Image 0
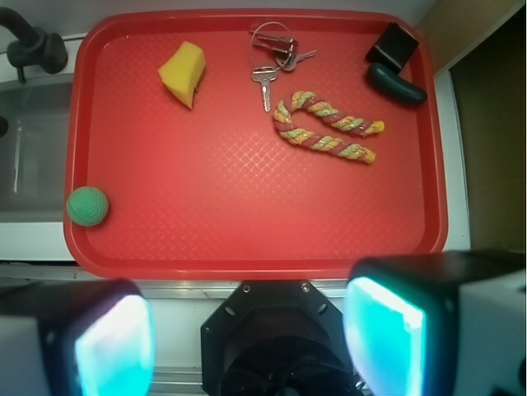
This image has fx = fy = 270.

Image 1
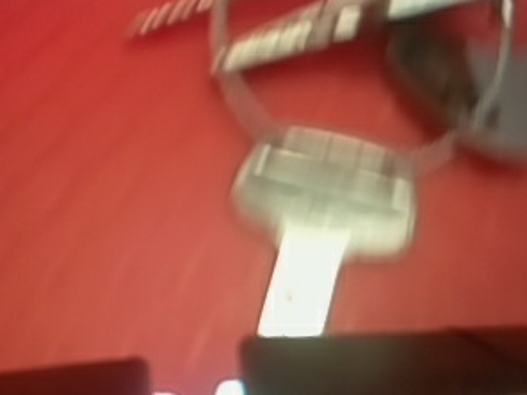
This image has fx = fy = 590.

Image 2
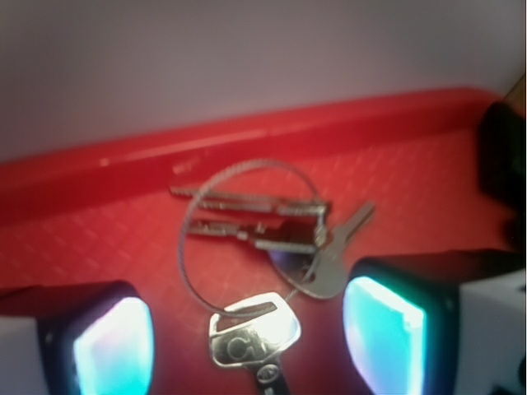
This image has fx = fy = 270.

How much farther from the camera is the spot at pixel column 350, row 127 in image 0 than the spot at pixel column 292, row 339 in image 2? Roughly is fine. 203 mm
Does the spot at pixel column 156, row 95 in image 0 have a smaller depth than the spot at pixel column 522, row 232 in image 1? No
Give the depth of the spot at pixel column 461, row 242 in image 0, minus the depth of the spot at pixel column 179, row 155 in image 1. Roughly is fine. 198 mm
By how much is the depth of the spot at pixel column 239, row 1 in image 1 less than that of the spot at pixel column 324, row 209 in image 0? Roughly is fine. 182 mm
